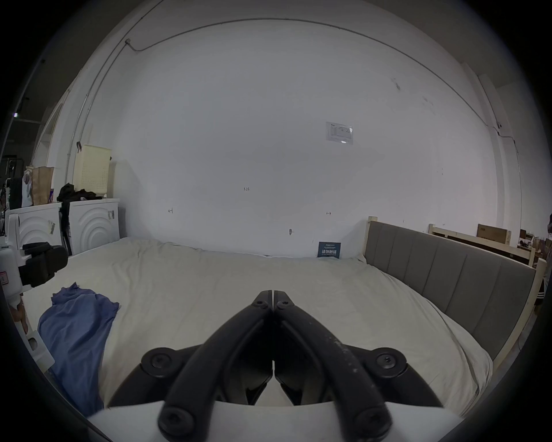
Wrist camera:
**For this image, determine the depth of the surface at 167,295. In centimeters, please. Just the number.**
49.4

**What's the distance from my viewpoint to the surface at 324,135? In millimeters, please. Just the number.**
1092

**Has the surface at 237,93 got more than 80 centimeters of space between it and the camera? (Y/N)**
Y.

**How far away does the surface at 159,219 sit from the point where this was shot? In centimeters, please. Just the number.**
116.3

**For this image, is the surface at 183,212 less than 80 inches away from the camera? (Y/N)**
Y.

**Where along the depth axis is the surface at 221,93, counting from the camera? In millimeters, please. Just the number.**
1038

